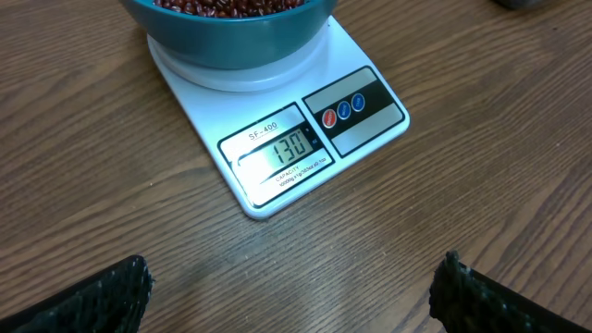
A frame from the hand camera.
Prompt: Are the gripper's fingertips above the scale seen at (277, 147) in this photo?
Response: No.

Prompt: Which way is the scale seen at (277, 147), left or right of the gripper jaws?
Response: Left.

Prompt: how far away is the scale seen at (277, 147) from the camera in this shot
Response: Approximately 218mm.

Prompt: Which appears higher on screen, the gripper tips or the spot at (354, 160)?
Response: The spot at (354, 160).

